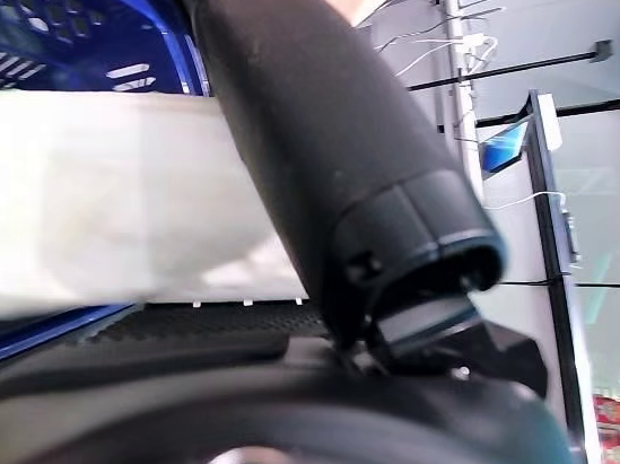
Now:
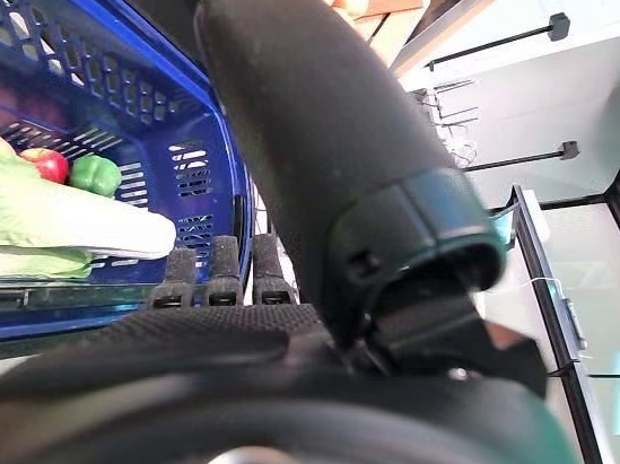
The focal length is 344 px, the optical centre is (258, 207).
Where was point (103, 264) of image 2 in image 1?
hidden
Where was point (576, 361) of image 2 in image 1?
[566, 274]
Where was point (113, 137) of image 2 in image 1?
[31, 62]
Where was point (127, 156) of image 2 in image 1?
[57, 86]
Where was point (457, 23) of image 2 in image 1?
out of view
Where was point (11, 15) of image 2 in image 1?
out of view
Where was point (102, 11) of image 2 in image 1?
out of view
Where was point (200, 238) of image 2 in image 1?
hidden
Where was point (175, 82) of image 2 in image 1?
out of view
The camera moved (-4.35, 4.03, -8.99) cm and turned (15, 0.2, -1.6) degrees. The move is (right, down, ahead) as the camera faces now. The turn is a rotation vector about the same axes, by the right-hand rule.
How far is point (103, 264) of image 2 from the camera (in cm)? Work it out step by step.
In image 1: hidden, so can't triangulate
Depth by eye ~ 50.1 cm
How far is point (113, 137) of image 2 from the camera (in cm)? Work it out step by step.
In image 1: (31, 62)
Lens distortion: small
Corrected for the turn = (31, 62) rotated by (-15, -0.2, 1.6) degrees = (48, 154)
Parallax in x = 48 - 113 = -65 px
Pixels from centre = 48 - 258 = -210 px
Depth = (focal length * move right - pixels from centre * move ahead) / parallax = (344 * (-4.35) - (-210) * (-8.99)) / (-65) = (-1496.4 - 1887.9) / (-65) = -3384.3 / (-65) = 52.1 cm
